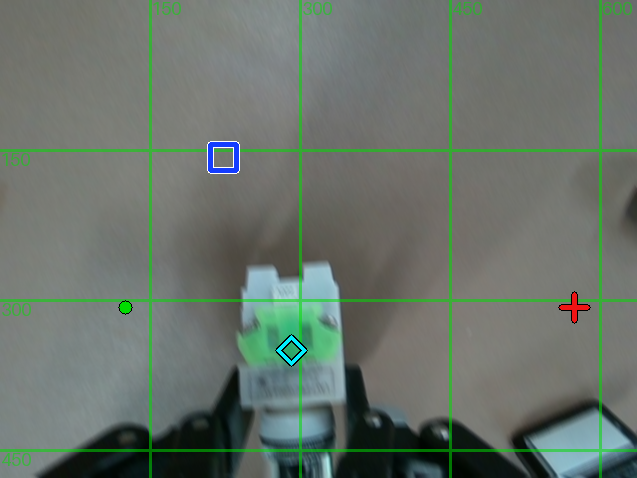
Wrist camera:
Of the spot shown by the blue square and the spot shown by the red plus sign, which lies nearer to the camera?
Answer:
The spot shown by the blue square is the nearer one.
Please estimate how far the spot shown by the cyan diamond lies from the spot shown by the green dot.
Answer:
Looks like 69 millimeters.
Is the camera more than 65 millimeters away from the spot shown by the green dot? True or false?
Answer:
True
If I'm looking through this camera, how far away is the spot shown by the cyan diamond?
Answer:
Approximately 139 millimeters.
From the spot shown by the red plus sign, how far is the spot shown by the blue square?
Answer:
They're about 172 millimeters apart.
